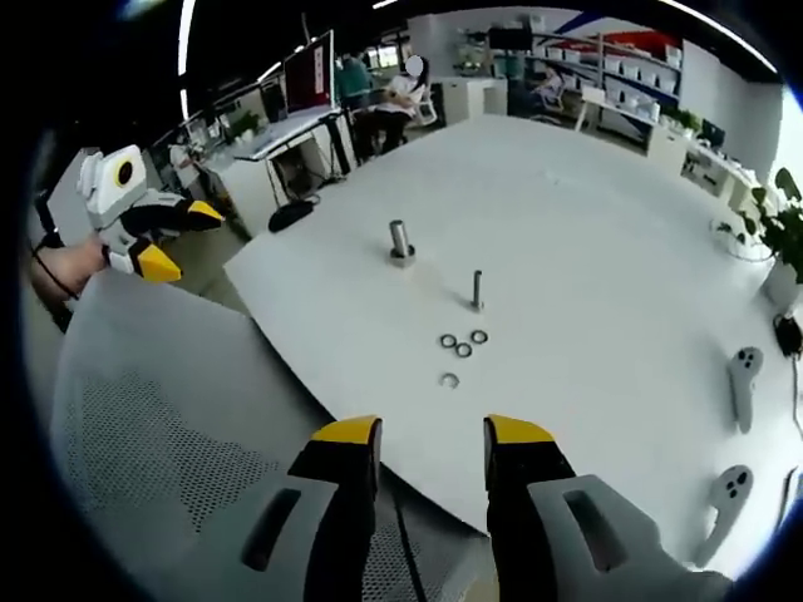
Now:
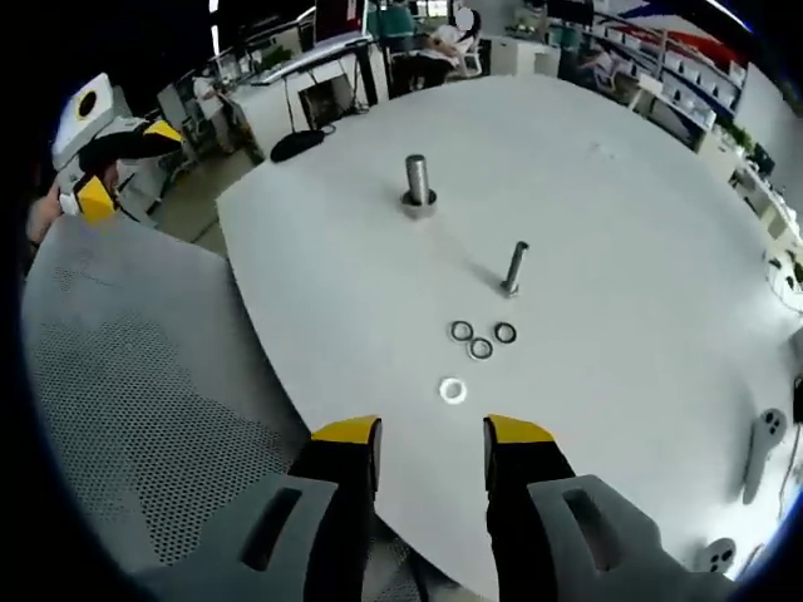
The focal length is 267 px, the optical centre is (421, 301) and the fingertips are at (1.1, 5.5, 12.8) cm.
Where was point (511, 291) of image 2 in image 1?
[479, 308]
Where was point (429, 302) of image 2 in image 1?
[422, 325]
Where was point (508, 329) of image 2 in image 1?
[481, 334]
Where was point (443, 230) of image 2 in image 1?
[423, 272]
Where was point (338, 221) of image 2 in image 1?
[341, 277]
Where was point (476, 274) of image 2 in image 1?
[453, 299]
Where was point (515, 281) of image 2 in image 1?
[479, 300]
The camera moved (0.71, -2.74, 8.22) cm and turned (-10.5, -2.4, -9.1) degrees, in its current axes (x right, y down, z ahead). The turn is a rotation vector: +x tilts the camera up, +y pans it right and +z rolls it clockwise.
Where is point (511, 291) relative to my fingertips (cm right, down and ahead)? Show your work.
In image 1: (479, 308)
Lens distortion: small
Without the rotation = (479, 308) rotated by (10.5, 2.4, 9.1) degrees = (493, 269)
Disparity in y = 269 - 291 = -22 px
Pixels from centre = 269 - 301 = -32 px
Depth = (focal length * move down - pixels from centre * move ahead) / disparity = (267 * (-2.74) - (-32) * 8.22) / (-22) = (-731.58 - (-263.04)) / (-22) = -468.54 / (-22) = 21.3 cm
Right of the camera ~ 7.5 cm
Down from the camera ~ -0.8 cm
From the fingertips = (right, down, depth) - fingertips = (7.5, -0.8, 21.3) - (1.1, 5.5, 12.8) = (6.4, -6.3, 8.5) cm
Between the fingers? no
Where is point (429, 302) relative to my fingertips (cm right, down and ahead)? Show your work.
In image 1: (422, 325)
Lens distortion: small
Without the rotation = (422, 325) rotated by (10.5, 2.4, 9.1) degrees = (433, 277)
Disparity in y = 277 - 302 = -25 px
Pixels from centre = 277 - 301 = -24 px
Depth = (focal length * move down - pixels from centre * move ahead) / disparity = (267 * (-2.74) - (-24) * 8.22) / (-25) = (-731.58 - (-197.28)) / (-25) = -534.3 / (-25) = 21.4 cm
Right of the camera = (x - centre x) * depth / focal length = (429 - 421) * 21.4 / 267 = 0.6 cm
Down from the camera = (y - centre y) * depth / focal length = (302 - 301) * 21.4 / 267 = 0.1 cm
From the fingertips = (right, down, depth) - fingertips = (0.6, 0.1, 21.4) - (1.1, 5.5, 12.8) = (-0.5, -5.4, 8.6) cm
Between the fingers? no
